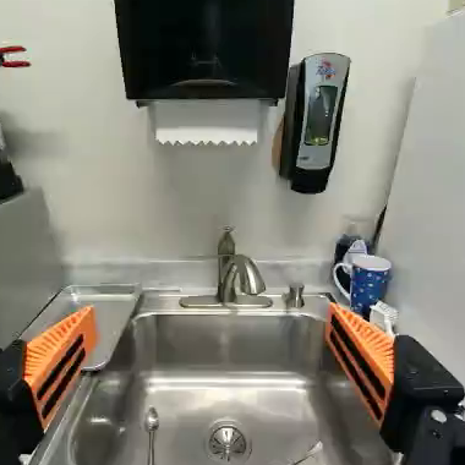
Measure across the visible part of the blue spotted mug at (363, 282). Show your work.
Real size ≈ 9.1 cm
Edges: (351, 276), (385, 293)
Size in the image = √((385 − 351)² + (293 − 276)²) = 38 px
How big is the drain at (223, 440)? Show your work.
Real size ≈ 9.7 cm
Edges: (209, 437), (250, 448)
Size in the image = √((250 − 209)² + (448 − 437)²) = 42 px
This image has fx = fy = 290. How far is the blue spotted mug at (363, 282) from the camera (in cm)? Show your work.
Distance from the camera = focal length × real size / size in the image = 290 × 9.1 / 38 = 69.4 cm
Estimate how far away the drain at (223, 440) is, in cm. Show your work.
Distance from the camera = focal length × real size / size in the image = 290 × 9.7 / 42 = 67.0 cm
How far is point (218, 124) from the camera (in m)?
0.567
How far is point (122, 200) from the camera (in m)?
0.829
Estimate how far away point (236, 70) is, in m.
0.506
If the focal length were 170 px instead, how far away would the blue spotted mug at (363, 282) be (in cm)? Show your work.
Distance from the camera = focal length × real size / size in the image = 170 × 9.1 / 38 = 40.7 cm
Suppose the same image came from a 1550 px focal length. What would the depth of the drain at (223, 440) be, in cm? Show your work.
Distance from the camera = focal length × real size / size in the image = 1550 × 9.7 / 42 = 358.0 cm
